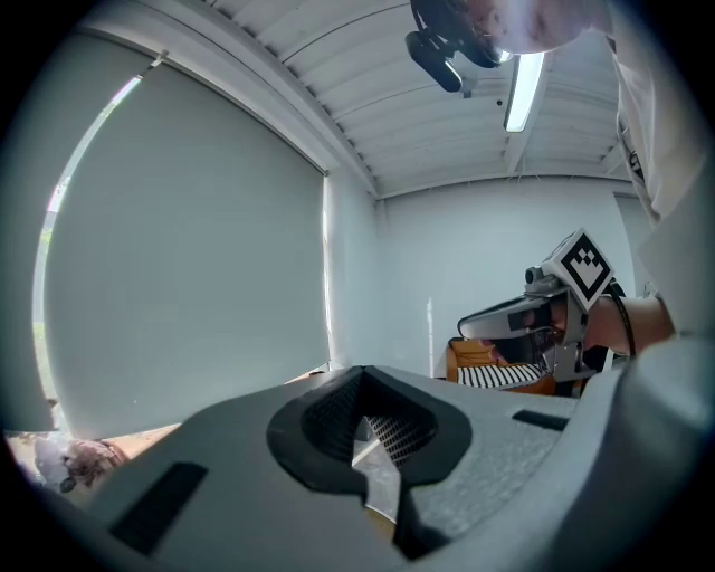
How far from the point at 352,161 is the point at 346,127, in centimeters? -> 37.3
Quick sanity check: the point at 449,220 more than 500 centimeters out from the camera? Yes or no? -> No.
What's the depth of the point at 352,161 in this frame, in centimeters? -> 166.3
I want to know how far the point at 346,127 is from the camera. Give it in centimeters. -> 138.9
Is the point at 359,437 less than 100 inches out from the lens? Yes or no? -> Yes.
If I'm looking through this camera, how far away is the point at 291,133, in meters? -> 1.097
